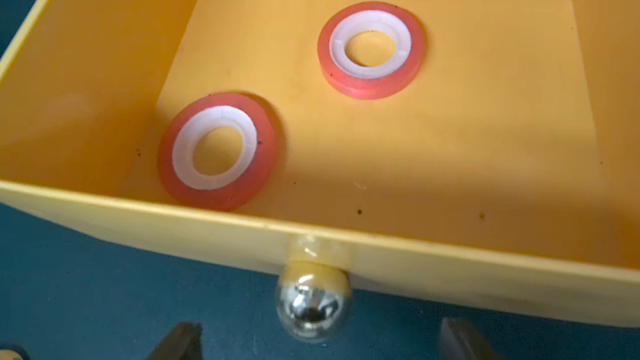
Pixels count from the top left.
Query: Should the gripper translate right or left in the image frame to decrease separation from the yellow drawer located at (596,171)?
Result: right
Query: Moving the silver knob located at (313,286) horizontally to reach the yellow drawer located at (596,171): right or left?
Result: right
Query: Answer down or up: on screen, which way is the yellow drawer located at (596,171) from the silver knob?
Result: up
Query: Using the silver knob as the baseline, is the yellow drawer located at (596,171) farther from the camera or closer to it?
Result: farther
